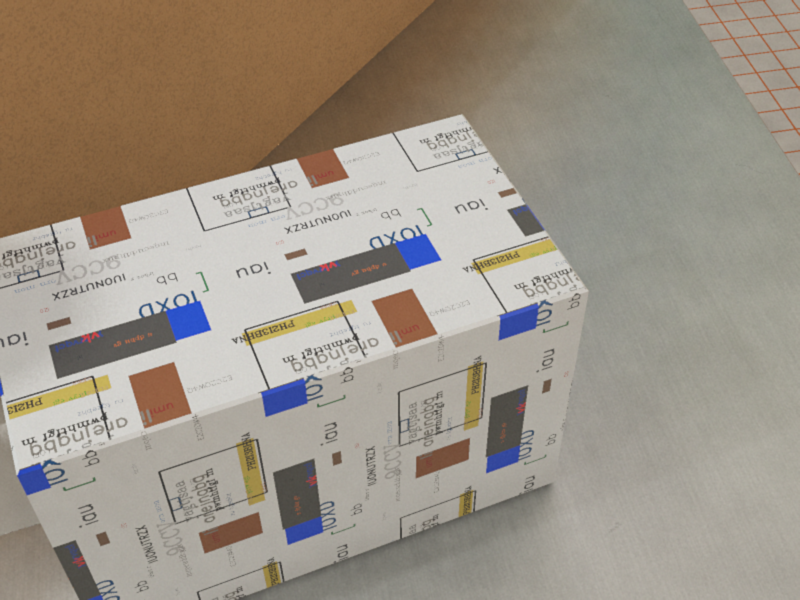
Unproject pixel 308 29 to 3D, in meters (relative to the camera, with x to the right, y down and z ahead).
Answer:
(-0.033, -0.097, 0.384)

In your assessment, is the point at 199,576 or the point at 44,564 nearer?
the point at 199,576

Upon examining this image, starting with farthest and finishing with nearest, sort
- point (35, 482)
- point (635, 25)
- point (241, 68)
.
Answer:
point (635, 25) → point (241, 68) → point (35, 482)

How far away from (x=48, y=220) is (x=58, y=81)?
4.1cm

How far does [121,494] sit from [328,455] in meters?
0.047

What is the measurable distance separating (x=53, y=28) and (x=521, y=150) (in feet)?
0.584

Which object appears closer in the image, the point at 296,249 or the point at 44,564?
the point at 296,249

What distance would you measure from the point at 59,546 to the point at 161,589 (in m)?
0.036

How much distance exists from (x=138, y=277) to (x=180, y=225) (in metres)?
0.018

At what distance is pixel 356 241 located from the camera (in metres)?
0.250

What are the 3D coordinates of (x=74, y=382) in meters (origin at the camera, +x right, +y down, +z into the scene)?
(-0.068, 0.017, 0.224)

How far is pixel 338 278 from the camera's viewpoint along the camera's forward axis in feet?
0.796

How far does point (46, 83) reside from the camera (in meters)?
0.285

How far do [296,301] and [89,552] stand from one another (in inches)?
2.82

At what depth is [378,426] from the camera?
0.807ft

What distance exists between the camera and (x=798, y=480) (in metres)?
0.300

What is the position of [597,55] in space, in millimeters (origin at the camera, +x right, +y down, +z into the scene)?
(80, -98, 434)

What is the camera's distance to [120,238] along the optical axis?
25.2 cm

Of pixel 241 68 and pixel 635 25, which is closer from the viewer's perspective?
pixel 241 68

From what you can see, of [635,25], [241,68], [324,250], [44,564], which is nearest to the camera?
[324,250]

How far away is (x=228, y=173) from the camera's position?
377 mm

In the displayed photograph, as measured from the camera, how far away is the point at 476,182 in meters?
0.264

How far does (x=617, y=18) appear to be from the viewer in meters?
0.451
